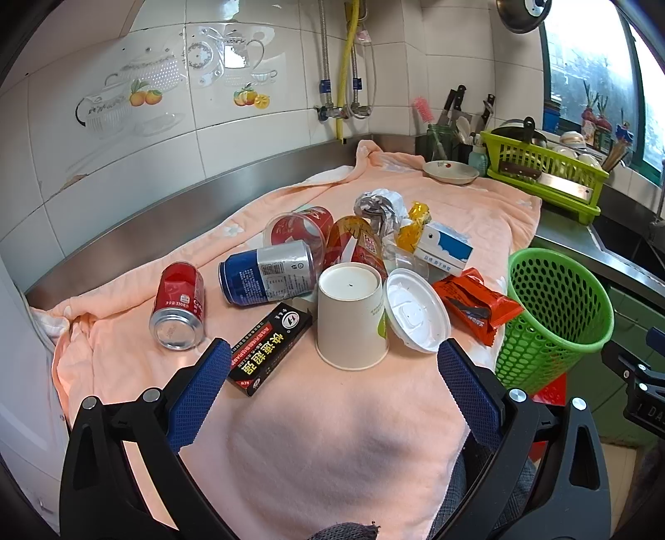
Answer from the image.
Which is further off, the spot at (460, 150) or the peach towel at (316, 449)? Use a full sentence.
Answer:
In terms of distance to the camera, between the spot at (460, 150) and the peach towel at (316, 449) the larger belongs to the spot at (460, 150).
Let me know the depth of the spot at (177, 250). Use a full sentence.
Answer:
The estimated depth of the spot at (177, 250) from the camera is 40.2 cm.
Please determine whether the spot at (117, 212) is closer to the camera than the spot at (281, 118).
Answer:
Yes
How much distance separates the camera from the spot at (473, 278)? Use a full sentence.
Answer:
The camera sees the spot at (473, 278) at a depth of 27.2 cm.
I want to know how far the spot at (450, 444) is from the peach towel at (316, 449). Reply in plain English.
Answer:
Straight-line distance, the spot at (450, 444) to the peach towel at (316, 449): 10.9 cm.
What is the depth value of the spot at (450, 444)? Use a full sentence.
Answer:
Looking through the camera, the spot at (450, 444) is about 15.6 cm away.
